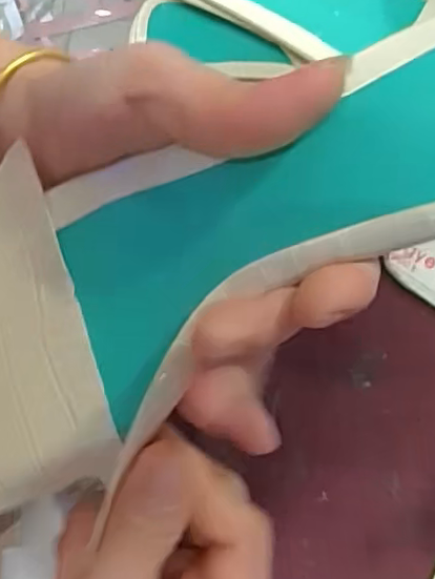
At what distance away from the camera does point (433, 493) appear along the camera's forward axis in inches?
14.86

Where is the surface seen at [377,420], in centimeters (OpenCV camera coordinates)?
(9.1, 7.5, 38.3)

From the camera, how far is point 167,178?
0.608ft

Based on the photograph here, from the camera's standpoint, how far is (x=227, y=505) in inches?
7.60

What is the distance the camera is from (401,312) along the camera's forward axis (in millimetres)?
392

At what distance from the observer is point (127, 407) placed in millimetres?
191

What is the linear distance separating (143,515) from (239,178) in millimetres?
102

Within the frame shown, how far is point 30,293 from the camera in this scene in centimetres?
19.8

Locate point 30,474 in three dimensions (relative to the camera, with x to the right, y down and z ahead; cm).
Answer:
(-6.0, 5.8, 19.8)

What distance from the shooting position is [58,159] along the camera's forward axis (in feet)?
0.626

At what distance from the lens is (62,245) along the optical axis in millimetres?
195

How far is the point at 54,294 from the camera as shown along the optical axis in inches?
7.71

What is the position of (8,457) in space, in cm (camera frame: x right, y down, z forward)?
(-6.7, 5.3, 19.6)
